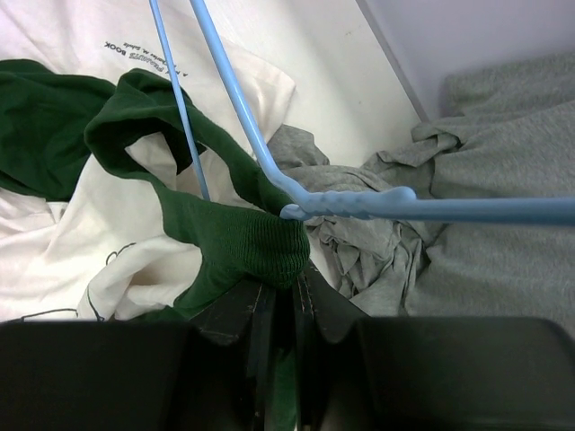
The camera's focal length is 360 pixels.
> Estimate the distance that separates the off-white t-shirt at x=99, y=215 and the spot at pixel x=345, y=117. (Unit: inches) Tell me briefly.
Just about 13.3 inches.
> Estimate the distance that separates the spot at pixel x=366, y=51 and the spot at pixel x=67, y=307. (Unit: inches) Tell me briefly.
Just about 19.8 inches.
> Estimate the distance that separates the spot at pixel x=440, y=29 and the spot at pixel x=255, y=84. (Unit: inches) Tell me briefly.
Just about 11.1 inches.
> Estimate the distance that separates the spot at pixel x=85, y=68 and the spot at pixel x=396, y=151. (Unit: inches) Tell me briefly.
Just about 15.4 inches.
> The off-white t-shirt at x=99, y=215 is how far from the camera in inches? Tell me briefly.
About 13.1 inches.
